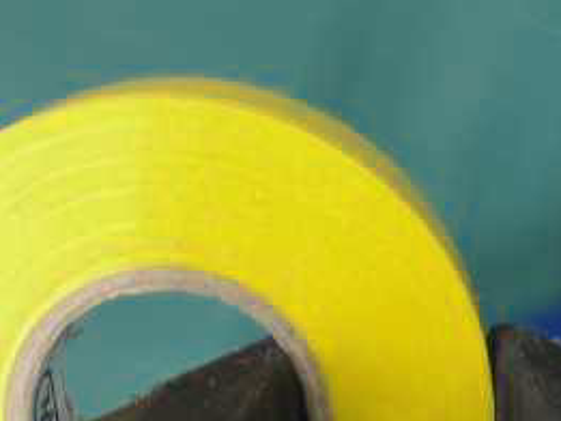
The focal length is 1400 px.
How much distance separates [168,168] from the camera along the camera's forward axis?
13.5 centimetres

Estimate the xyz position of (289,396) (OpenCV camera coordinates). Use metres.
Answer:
(0.001, 0.019, 0.140)

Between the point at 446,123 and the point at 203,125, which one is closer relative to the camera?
the point at 203,125

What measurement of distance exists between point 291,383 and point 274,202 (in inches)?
0.77

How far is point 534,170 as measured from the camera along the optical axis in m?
0.240

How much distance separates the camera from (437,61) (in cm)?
23.8

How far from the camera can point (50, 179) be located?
13.5 centimetres

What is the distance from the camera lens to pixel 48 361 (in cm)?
14.0

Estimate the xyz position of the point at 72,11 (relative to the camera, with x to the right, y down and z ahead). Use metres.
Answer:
(-0.034, -0.032, 0.235)

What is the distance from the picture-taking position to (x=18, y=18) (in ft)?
0.768

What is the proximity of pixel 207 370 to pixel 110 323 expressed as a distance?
0.336 ft

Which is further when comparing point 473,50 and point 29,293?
point 473,50

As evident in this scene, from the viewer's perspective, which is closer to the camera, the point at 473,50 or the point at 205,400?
the point at 205,400

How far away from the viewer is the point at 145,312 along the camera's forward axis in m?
0.236

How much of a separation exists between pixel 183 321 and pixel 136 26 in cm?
4.9

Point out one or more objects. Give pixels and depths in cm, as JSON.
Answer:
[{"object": "yellow tape roll", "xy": [155, 329], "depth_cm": 23.6}]

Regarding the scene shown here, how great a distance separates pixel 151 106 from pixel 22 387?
0.031 meters

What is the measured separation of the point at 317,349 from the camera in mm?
140
